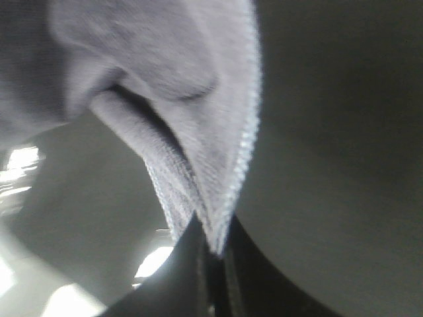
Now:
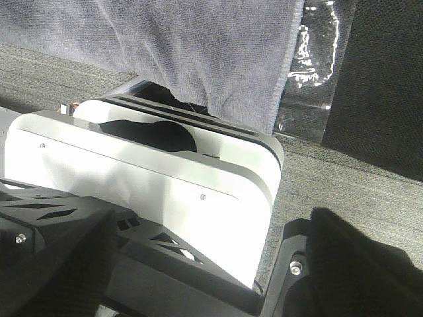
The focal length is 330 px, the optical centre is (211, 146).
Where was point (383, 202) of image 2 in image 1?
out of view
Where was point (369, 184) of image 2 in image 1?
out of view
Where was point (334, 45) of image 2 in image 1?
out of view
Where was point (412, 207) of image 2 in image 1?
out of view
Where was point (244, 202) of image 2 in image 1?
out of view
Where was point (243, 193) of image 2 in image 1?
out of view
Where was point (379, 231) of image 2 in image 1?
out of view
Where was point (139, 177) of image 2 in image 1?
out of view
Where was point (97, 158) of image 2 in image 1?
out of view
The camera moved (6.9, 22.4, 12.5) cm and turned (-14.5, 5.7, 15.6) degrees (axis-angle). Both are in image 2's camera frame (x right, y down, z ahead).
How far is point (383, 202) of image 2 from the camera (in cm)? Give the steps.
Match in image 1: out of view, so can't triangulate
Depth ≈ 101.2 cm
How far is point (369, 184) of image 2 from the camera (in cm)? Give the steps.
Match in image 1: out of view, so can't triangulate
Depth ≈ 101.2 cm
